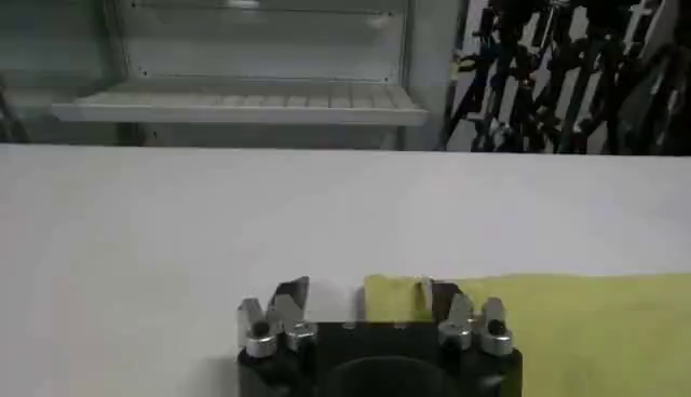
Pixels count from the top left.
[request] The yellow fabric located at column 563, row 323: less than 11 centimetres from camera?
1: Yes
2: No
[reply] 2
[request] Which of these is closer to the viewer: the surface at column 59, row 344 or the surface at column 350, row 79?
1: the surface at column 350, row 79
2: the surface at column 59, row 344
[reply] 2
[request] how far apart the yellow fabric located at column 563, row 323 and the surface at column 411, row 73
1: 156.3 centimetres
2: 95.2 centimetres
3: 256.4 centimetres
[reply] 2
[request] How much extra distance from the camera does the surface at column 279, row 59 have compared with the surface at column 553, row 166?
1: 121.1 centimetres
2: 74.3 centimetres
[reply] 2
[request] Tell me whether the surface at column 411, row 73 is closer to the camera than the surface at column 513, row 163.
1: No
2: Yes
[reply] 1
